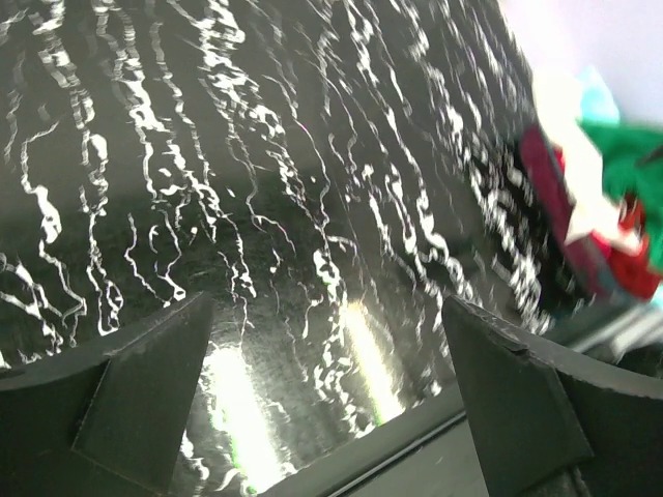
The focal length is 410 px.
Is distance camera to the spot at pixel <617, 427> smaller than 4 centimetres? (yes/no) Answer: no
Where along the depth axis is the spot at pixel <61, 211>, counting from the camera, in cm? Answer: Somewhere near 36.4 centimetres.
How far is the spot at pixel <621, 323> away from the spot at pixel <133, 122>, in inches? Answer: Around 30.4 inches.
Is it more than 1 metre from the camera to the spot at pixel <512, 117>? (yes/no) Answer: no
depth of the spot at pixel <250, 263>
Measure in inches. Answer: 16.8 inches.
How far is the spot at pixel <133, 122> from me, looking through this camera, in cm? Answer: The spot at pixel <133, 122> sits about 41.5 centimetres away.
